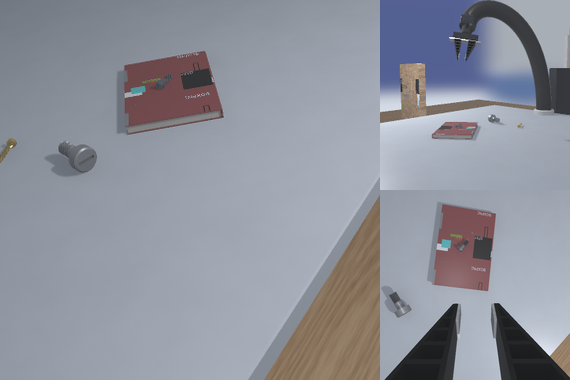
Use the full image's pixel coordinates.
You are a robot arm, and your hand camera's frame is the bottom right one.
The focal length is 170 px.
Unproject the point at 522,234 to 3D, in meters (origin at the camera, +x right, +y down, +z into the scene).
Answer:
(0.112, -0.120, 0.399)

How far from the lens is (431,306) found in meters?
0.357

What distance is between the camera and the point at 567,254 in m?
0.413

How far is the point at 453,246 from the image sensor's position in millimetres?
361

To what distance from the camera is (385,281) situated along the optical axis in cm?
34.7

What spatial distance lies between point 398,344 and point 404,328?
3.3 cm

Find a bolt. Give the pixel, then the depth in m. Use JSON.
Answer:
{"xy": [462, 246], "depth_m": 0.353}

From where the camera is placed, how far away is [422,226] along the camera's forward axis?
366 millimetres

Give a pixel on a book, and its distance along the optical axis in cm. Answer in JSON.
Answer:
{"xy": [472, 255], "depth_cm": 36.5}

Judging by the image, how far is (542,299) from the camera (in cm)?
39.5

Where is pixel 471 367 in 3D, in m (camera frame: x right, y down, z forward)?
(-0.008, 0.176, 0.360)

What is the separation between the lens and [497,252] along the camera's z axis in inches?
15.24

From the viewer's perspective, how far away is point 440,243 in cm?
35.7
